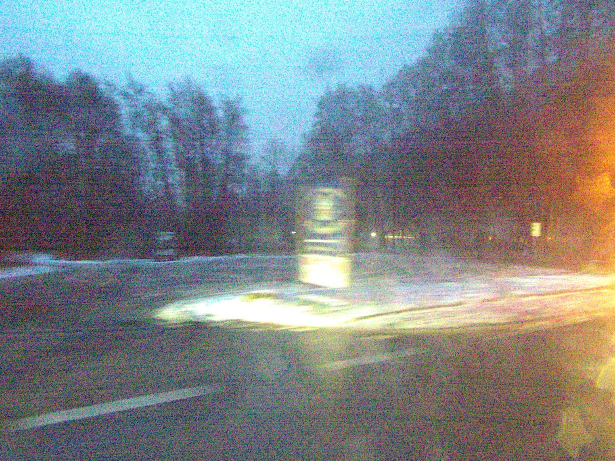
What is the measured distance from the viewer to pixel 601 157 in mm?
20723

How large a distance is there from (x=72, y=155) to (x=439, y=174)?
33.3 metres

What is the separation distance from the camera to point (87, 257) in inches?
1148

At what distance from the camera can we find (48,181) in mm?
44192

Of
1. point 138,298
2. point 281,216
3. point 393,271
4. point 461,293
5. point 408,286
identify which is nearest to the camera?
point 461,293

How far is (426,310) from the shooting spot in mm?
7593

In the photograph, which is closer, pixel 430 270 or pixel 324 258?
pixel 324 258

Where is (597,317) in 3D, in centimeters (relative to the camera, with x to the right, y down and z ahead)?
(556, 160, 762)

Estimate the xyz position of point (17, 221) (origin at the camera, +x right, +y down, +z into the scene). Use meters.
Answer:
(-14.68, -0.42, 20.11)

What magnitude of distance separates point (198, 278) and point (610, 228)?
98.9 feet

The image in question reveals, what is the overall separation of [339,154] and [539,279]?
4333cm

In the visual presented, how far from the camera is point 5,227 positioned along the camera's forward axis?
61.7 feet

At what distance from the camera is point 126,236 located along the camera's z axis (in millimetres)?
41147

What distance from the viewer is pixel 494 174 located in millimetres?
33998

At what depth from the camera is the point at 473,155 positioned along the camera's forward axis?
30.8 metres

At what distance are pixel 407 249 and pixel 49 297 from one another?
38.2m

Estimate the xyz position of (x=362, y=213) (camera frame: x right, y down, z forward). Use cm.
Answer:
(774, -232, 5558)

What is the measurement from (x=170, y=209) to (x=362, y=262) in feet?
95.7

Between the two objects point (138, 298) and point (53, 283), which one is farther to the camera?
point (53, 283)

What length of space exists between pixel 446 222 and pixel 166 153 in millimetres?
31060

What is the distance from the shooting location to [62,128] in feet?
117

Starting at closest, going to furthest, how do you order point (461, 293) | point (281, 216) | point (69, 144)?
1. point (461, 293)
2. point (69, 144)
3. point (281, 216)

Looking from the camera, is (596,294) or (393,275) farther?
(393,275)
